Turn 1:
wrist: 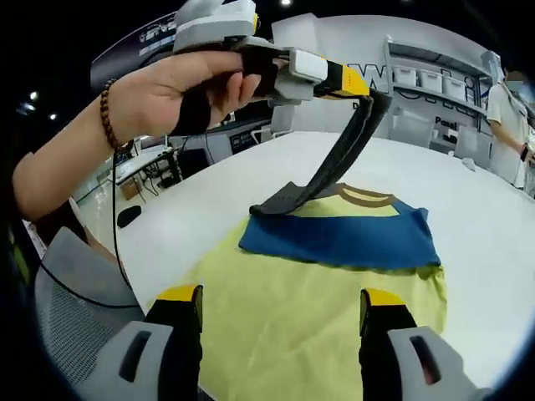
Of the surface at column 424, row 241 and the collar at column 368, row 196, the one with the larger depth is the collar at column 368, row 196.
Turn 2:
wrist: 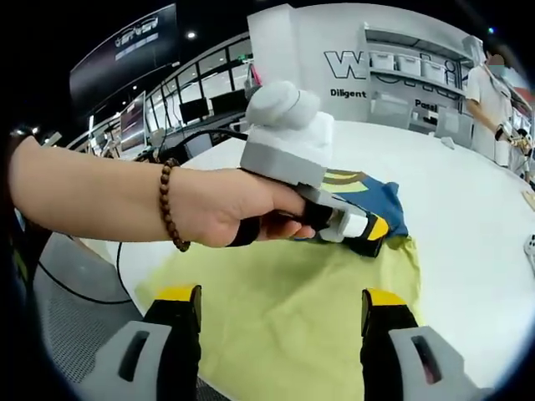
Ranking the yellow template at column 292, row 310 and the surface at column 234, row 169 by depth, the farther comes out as the yellow template at column 292, row 310.
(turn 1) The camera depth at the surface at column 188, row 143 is 2.43 m.
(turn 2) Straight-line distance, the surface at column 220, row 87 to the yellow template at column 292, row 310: 4.47 m.
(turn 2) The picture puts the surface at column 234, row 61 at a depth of 2.73 m.
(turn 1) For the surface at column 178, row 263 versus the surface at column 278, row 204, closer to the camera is the surface at column 178, row 263.
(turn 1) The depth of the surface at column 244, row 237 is 0.28 m.
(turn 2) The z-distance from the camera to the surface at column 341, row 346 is 0.12 m.
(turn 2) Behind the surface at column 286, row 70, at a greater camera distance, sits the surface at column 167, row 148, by 0.34 m.
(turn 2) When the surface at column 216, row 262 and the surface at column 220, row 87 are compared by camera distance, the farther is the surface at column 220, row 87.
